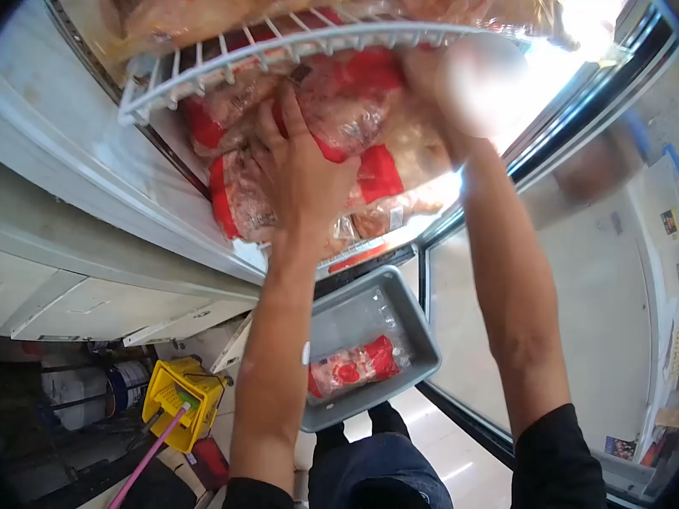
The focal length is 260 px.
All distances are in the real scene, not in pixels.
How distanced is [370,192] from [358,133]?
0.294 ft

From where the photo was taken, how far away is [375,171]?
1.069 ft

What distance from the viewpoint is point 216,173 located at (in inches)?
11.64

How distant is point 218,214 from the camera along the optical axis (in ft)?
0.953

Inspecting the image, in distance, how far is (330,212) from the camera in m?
0.248

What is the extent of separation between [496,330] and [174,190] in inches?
13.03

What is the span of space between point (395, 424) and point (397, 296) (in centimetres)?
49.6

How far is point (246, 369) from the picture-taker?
0.724 ft

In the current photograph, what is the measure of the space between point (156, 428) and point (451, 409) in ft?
3.731

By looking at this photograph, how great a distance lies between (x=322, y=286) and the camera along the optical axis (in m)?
0.915

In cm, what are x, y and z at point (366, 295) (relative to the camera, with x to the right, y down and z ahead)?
(8.6, 13.1, 82.2)

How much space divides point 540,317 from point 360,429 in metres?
0.945

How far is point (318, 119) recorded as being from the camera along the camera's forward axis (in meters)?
0.239

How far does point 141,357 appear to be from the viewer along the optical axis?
3.356 ft

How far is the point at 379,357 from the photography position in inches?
28.14

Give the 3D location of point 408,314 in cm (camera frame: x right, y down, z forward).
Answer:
(22.3, 19.3, 80.8)

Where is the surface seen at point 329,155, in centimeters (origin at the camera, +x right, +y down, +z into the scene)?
(-1.0, -9.9, 25.2)
